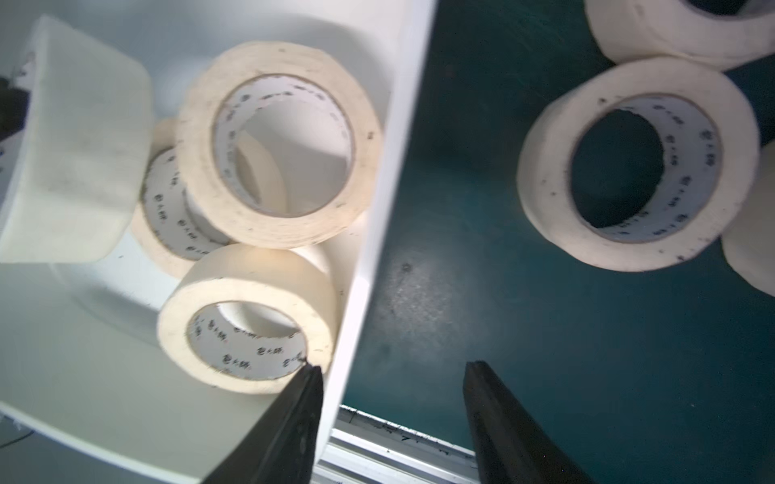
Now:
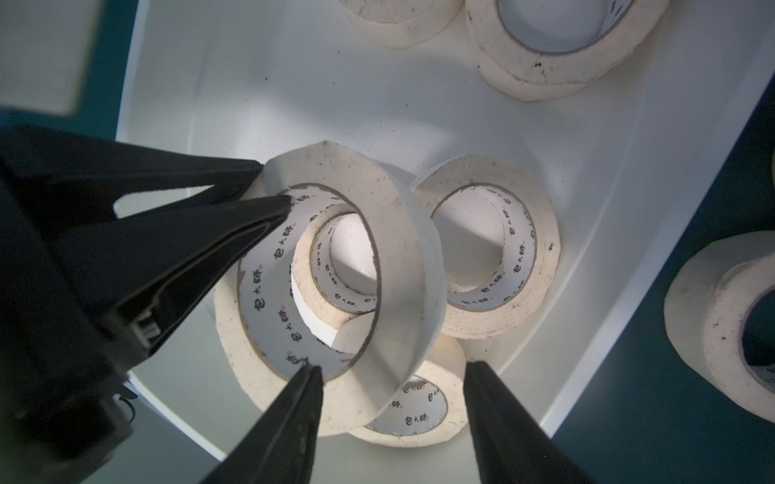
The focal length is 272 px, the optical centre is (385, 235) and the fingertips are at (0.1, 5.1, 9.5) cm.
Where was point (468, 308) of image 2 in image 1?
[285, 215]
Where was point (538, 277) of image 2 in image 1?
[361, 170]
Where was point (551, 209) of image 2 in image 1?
[364, 95]
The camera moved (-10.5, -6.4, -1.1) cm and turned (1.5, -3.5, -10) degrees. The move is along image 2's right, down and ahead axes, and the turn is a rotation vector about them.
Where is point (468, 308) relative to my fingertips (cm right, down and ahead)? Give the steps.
Match in image 1: (285, 215)
Lens distortion: small
Corrected for the turn = (285, 215) rotated by (-1.5, 3.5, 10) degrees = (308, 207)
Shift in x = 308 − 468 = -160 px
Pixels from centre = 308 − 385 = -77 px
Depth = (focal length × move right − pixels from centre × move ahead) ÷ shift = (272 × (-10.5) − (-77) × (-1.1)) ÷ (-160) = (-2856 − 84.7) ÷ (-160) = -2940.7 ÷ (-160) = 18.4 cm
Right of the camera ≈ 5.6 cm
Down from the camera ≈ 4.6 cm
From the fingertips = (right, down, depth) − fingertips = (5.6, 4.6, 18.4) − (0.1, 5.1, 9.5) = (5.5, -0.5, 8.9) cm
Would the fingertips close on that exact spot? no
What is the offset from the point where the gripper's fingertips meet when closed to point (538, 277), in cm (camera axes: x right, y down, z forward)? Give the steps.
Match in image 1: (361, 170)
Lens distortion: small
Corrected for the turn = (361, 170) rotated by (-1.5, 3.5, 10) degrees = (389, 176)
Shift in x = 389 − 538 = -149 px
Pixels from centre = 389 − 385 = 4 px
Depth = (focal length × move right − pixels from centre × move ahead) ÷ shift = (272 × (-10.5) − 4 × (-1.1)) ÷ (-149) = (-2856 − (-4.4)) ÷ (-149) = -2851.6 ÷ (-149) = 19.1 cm
Right of the camera ≈ 10.7 cm
Down from the camera ≈ 2.8 cm
From the fingertips = (right, down, depth) − fingertips = (10.7, 2.8, 19.1) − (0.1, 5.1, 9.5) = (10.6, -2.3, 9.6) cm
Would the fingertips close on that exact spot? no
